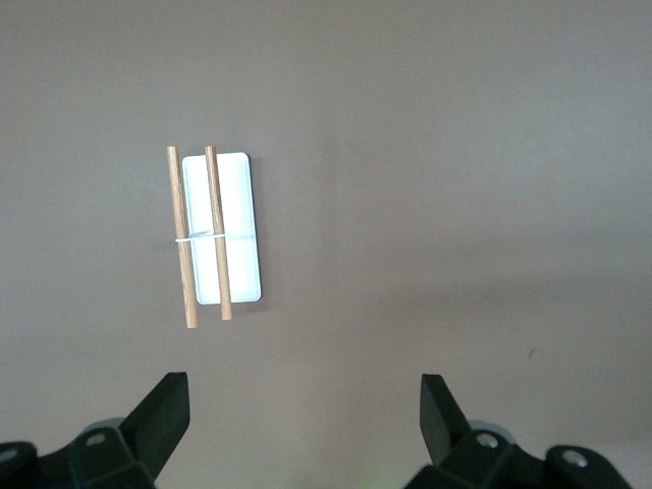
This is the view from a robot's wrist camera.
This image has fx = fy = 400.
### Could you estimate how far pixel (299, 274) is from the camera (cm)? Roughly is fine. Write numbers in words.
Sixty-five centimetres

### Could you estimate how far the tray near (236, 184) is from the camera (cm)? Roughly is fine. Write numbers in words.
Sixty-three centimetres

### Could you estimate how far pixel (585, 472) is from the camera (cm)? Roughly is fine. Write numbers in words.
Nine centimetres

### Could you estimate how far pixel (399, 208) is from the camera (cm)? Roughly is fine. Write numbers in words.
Sixty-four centimetres

